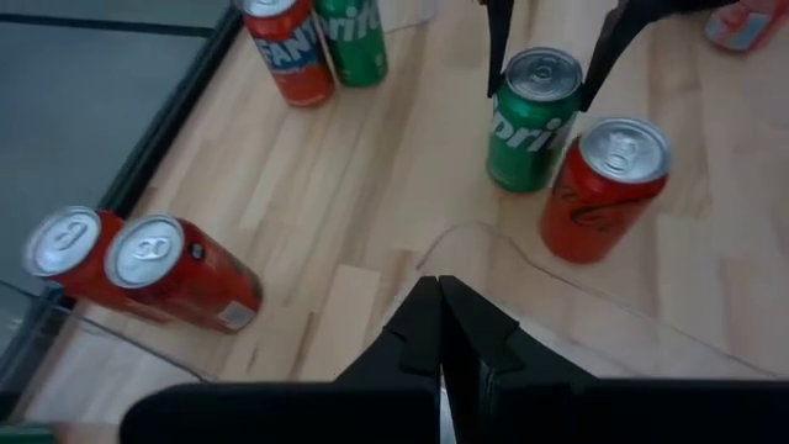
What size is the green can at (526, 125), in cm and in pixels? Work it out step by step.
True size ≈ 12.5 cm
Edges: (504, 187), (555, 50)
Size in pixels = √((555 − 504)² + (187 − 50)²) = 146 px
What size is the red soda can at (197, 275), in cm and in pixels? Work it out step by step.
True size ≈ 12.5 cm
Edges: (112, 240), (260, 302)
Size in pixels = √((260 − 112)² + (302 − 240)²) = 160 px
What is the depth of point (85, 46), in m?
2.108
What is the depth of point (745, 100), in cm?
40.3
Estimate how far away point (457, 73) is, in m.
0.470
